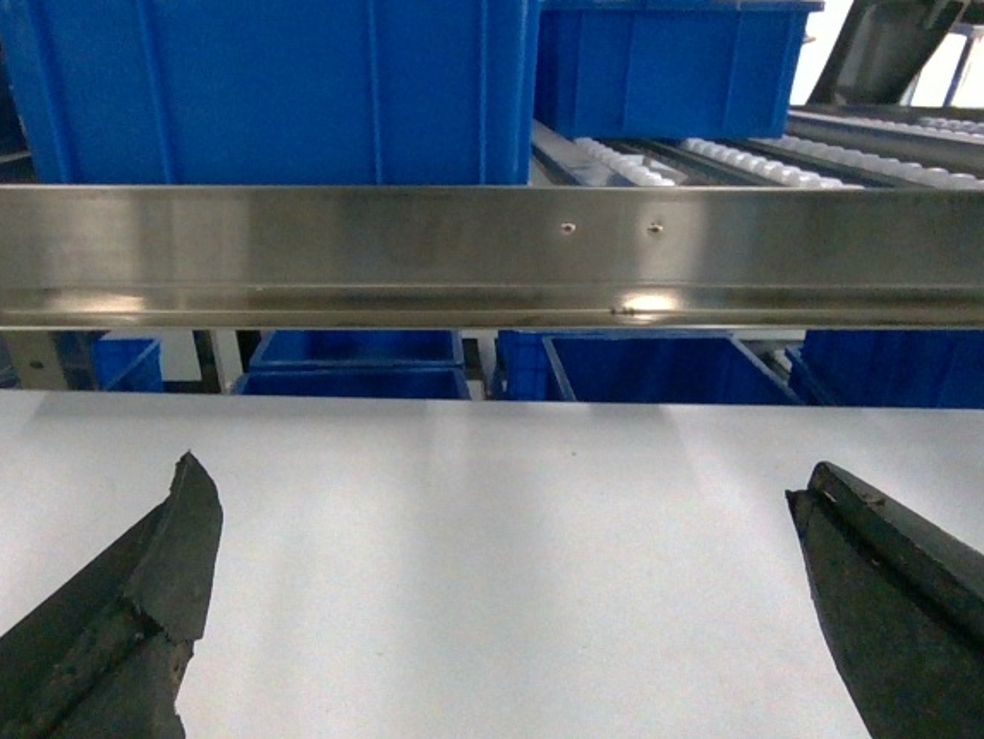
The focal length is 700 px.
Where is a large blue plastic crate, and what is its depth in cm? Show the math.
Pixel: (440, 385)
Edge pixels: (236, 384), (466, 384)
Apparent size = 466 − 236 = 230 px
Real size ≈ 35.0 cm
Depth = focal length × real size ÷ apparent size = 700 × 35.0 ÷ 230 = 106.5 cm
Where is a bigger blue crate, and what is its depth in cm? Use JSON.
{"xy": [287, 348], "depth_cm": 130.0}
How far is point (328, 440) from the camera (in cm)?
51.7
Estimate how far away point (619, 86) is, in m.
0.911
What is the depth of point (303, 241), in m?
0.460
